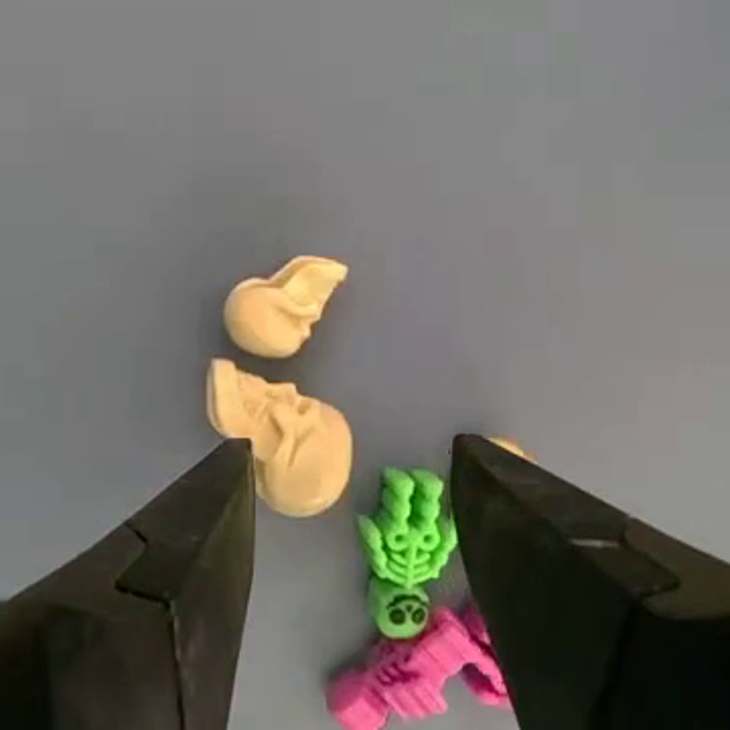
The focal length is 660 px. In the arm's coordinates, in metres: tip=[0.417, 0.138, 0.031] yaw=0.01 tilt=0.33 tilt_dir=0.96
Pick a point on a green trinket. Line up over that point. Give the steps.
Green trinket: at (406, 538)
Spot straight below the gripper: (320, 457)
Gap right in the picture: about 0.020 m
Gap up in the picture: about -0.020 m
Picture right, in the arm's axes = (cos(yaw), sin(yaw)) = (cos(0.01), sin(0.01)) = (1.000, 0.010)
Picture up, in the arm's axes = (-sin(yaw), cos(yaw)) = (-0.010, 1.000)
Move = gap right * picture right + gap up * picture up = 0.020 * (1.000, 0.010) + (-0.020) * (-0.010, 1.000) = (0.020, -0.020) m
Target = tip + move = (0.417, 0.138) + (0.020, -0.020) = (0.437, 0.118) m
Length of the move = sqrt(0.020^2 + (-0.020)^2) = 0.028 m
Already lined up (within 0.02 m)? 0.028 >= 0.02, so no
